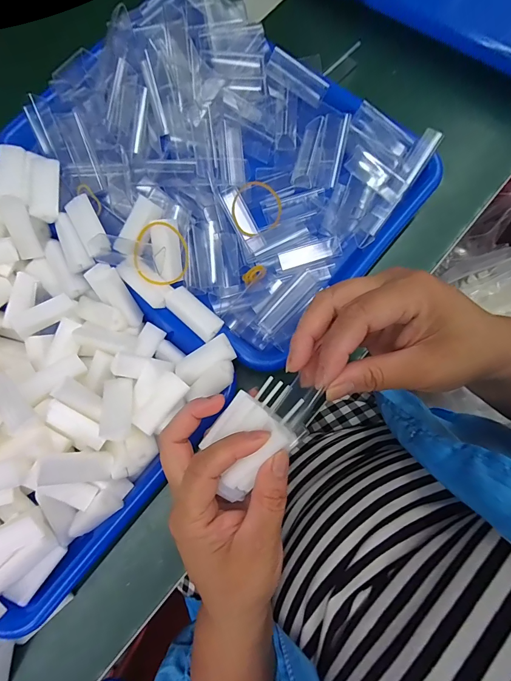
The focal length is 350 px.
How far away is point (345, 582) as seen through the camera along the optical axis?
0.779ft

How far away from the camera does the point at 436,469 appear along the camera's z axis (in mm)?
252

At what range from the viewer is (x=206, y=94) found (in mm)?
329

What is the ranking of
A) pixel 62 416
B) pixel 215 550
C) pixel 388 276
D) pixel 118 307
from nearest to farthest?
1. pixel 215 550
2. pixel 388 276
3. pixel 62 416
4. pixel 118 307

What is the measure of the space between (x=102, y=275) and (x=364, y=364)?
0.655ft

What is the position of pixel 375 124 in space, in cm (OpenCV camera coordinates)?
(9.8, -17.6, 31.4)

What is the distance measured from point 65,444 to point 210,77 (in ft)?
1.096

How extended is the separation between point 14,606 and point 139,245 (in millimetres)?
272

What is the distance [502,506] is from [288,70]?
14.29 inches

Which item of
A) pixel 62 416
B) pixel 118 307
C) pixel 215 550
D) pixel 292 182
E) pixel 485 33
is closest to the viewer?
pixel 215 550

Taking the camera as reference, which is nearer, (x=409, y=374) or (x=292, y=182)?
(x=409, y=374)

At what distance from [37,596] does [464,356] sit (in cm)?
31.9

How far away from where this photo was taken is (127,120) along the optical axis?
305mm

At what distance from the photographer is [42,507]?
22.9 cm

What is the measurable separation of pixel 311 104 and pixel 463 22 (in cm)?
46.5

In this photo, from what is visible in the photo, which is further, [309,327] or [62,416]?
[62,416]

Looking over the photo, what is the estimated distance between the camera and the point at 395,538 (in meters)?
0.245

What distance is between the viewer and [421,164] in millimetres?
318

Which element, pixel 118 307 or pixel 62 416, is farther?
pixel 118 307

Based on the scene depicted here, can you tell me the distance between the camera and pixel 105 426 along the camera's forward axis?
0.763ft

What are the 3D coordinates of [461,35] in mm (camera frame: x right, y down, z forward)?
(316, -467, 608)

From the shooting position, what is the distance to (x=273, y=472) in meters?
0.193

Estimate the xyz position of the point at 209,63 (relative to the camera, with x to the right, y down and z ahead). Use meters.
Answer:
(-0.043, -0.245, 0.334)
